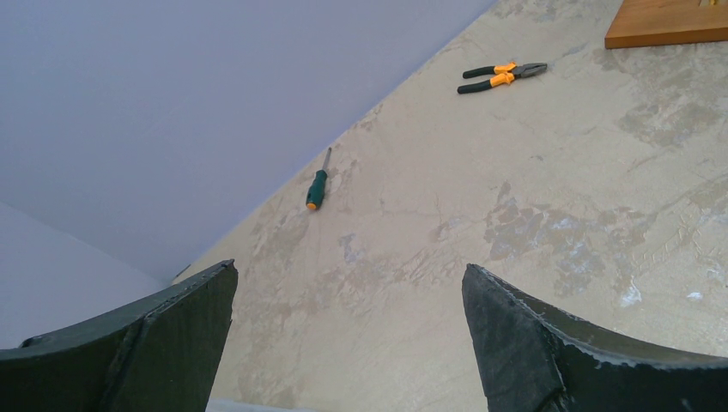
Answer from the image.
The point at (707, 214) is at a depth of 355 mm.
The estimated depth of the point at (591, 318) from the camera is 354 mm.
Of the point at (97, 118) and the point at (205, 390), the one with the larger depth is the point at (97, 118).
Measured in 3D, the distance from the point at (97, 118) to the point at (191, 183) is 177 mm.
